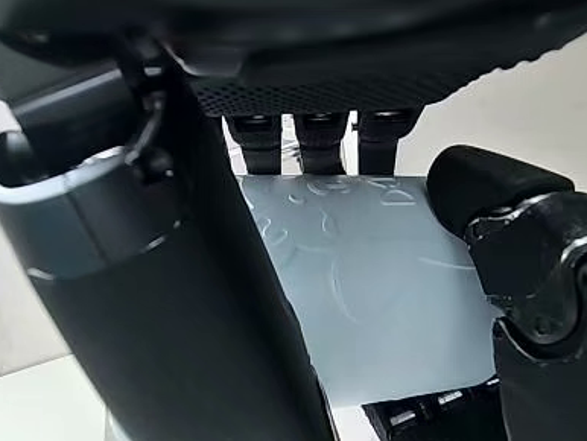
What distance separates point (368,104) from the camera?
84 millimetres
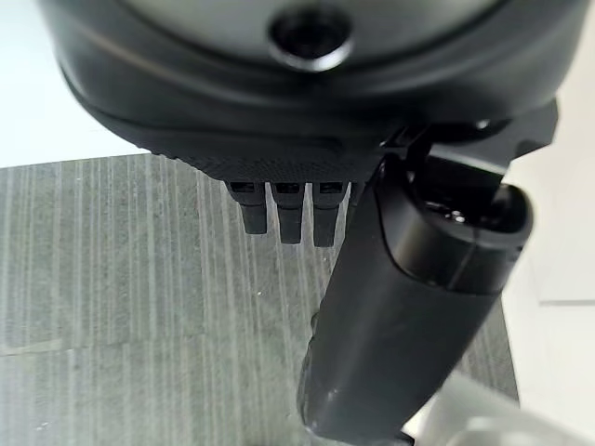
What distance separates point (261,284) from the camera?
598 millimetres
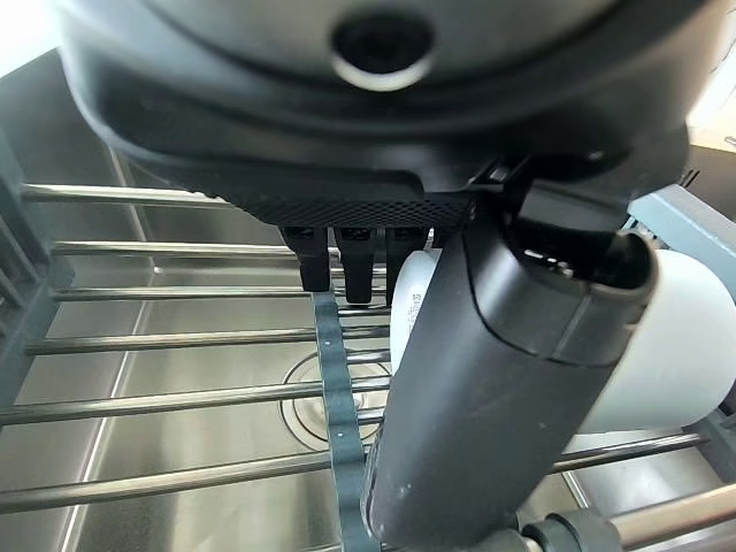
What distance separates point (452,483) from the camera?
88 millimetres
